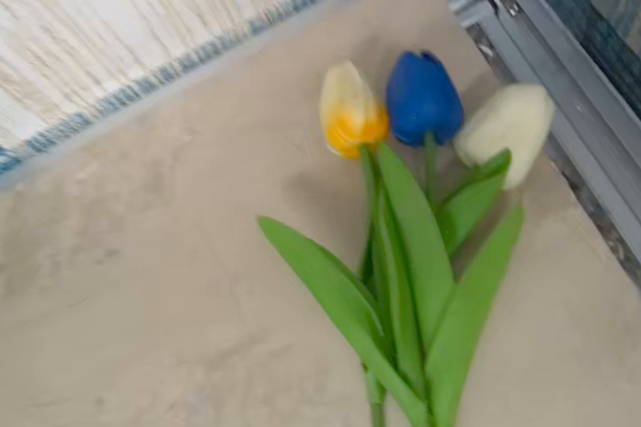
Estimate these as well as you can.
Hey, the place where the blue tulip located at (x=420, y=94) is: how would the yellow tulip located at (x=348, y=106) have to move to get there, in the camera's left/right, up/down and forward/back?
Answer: 0.031 metres right, 0.003 metres up and 0.008 metres back
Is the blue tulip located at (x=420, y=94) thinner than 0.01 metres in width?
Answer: nope
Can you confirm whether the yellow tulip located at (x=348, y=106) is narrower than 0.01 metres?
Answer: nope
